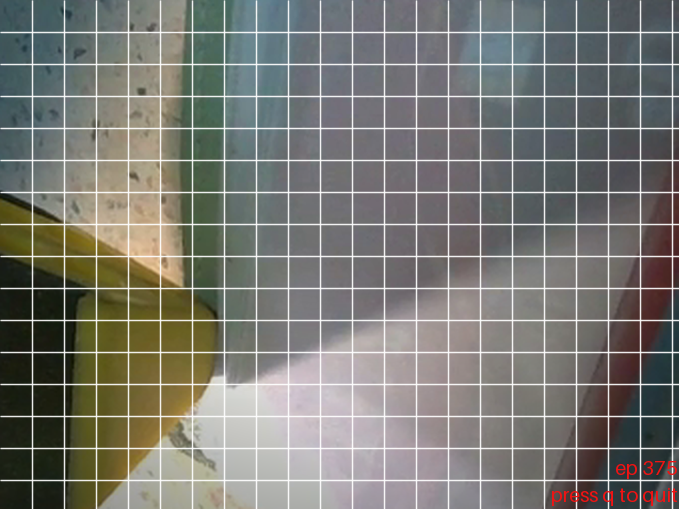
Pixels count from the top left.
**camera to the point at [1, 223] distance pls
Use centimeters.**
11.5

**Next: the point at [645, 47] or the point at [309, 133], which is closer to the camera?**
point at [645, 47]

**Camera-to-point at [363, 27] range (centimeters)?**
10.2

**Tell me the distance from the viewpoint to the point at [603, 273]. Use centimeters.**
9.3

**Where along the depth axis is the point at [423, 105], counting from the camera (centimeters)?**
10.0

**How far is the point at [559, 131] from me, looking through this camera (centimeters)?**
9.2

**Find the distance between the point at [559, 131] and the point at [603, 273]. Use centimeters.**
1.7

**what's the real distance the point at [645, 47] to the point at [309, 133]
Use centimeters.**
4.4

